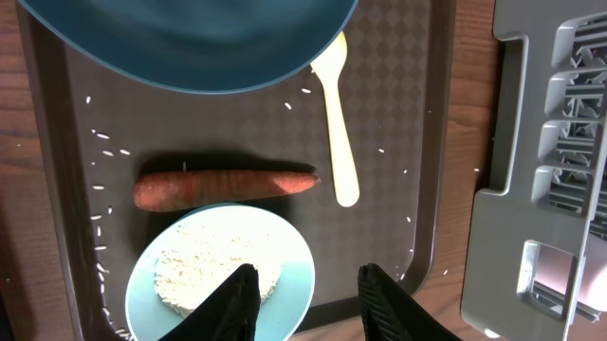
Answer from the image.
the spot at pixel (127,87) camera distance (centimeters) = 19.7
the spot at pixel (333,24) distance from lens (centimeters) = 19.1
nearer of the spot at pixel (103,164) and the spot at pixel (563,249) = spot at pixel (103,164)
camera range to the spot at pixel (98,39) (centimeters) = 16.0
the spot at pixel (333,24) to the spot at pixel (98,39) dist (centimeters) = 13.2
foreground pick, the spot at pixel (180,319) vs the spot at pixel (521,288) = spot at pixel (180,319)
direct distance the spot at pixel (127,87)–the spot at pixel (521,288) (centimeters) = 37.6
